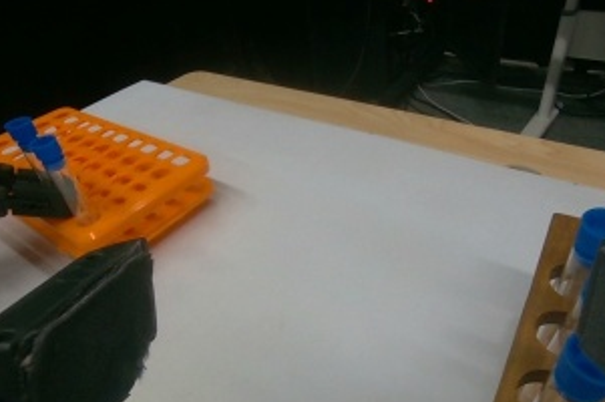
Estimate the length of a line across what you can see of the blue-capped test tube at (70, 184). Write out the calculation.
True span ≈ 6.8 cm
Edge pixels: (38, 136), (94, 220)
Apparent span = sqrt((94 - 38)^2 + (220 - 136)^2) = 101 px
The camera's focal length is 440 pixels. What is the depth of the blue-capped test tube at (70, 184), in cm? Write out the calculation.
Depth = focal length * true span / apparent span = 440 * 6.8 / 101 = 29.6 cm
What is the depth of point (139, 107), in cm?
58.0
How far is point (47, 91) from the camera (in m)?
1.084
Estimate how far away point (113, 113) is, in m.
0.574
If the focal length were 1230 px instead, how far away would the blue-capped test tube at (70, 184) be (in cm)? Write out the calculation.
Depth = focal length * true span / apparent span = 1230 * 6.8 / 101 = 82.8 cm
